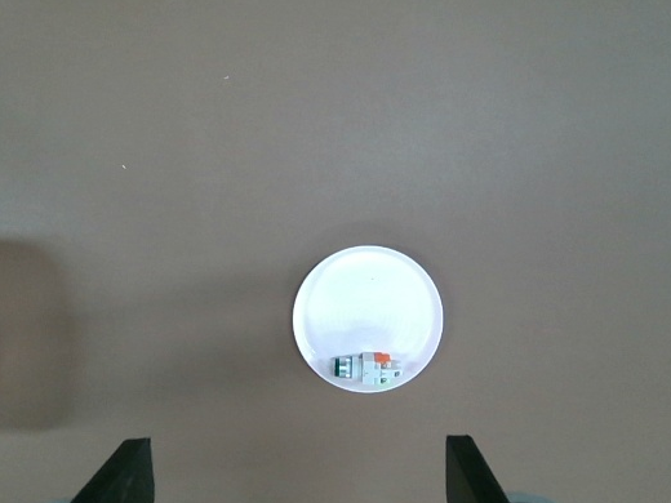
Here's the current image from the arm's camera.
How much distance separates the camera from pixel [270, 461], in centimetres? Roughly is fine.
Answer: The camera is separated from pixel [270, 461] by 65 cm.
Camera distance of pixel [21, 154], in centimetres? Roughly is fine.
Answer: Pixel [21, 154] appears at a camera distance of 62 cm.
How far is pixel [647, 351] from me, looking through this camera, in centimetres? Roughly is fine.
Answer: Pixel [647, 351] lies at roughly 63 cm from the camera.
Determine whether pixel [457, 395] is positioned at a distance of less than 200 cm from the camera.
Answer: yes
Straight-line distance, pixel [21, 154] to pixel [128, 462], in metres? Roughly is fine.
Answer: The vector from pixel [21, 154] to pixel [128, 462] has a length of 0.62 m.
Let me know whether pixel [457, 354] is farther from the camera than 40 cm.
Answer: yes
